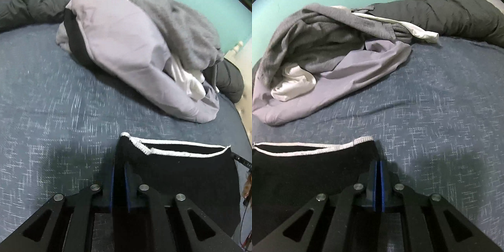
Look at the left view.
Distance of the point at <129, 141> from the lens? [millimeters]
146mm.
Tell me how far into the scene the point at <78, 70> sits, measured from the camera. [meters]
0.174m.
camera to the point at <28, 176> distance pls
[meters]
0.081m.
